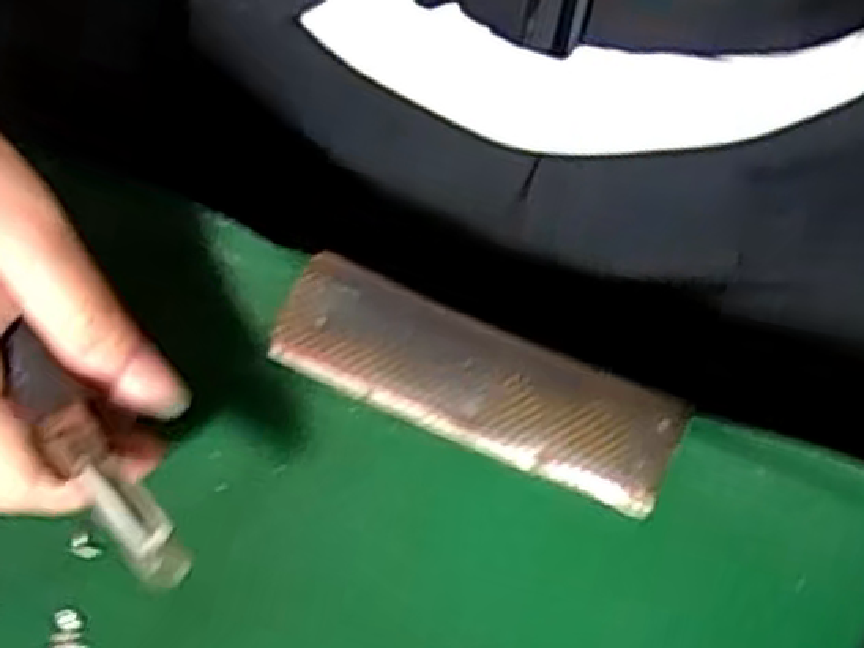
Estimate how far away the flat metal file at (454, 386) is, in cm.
32.3
